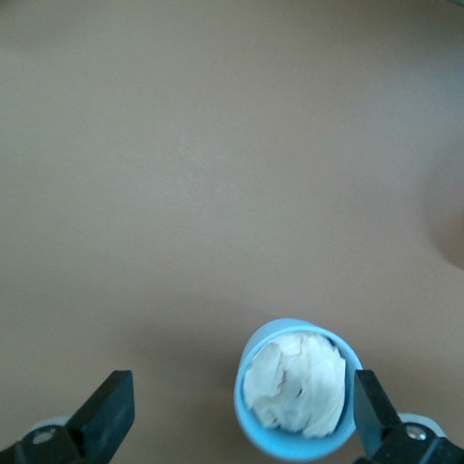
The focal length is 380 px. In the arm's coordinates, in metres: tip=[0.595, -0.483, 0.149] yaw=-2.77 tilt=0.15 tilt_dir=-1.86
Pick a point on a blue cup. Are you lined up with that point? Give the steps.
Blue cup: at (285, 445)
Where the gripper would land: (239, 314)
Error right in the image ≈ 0.025 m
Error up in the image ≈ -0.062 m
Image right, in the arm's axes = (cos(yaw), sin(yaw)) = (cos(-2.77), sin(-2.77)) = (-0.932, -0.363)
Image up, in the arm's axes = (-sin(yaw), cos(yaw)) = (0.363, -0.932)
Move = error right × image right + error up × image up = 0.025 × (-0.932, -0.363) + (-0.062) × (0.363, -0.932) = (-0.046, 0.049) m
Target = tip + move = (0.595, -0.483) + (-0.046, 0.049) = (0.549, -0.434) m
Distance to move = √((-0.046)² + 0.049²) = 0.067 m
Lined up (within 0.02 m)? 0.067 ≥ 0.02, so no
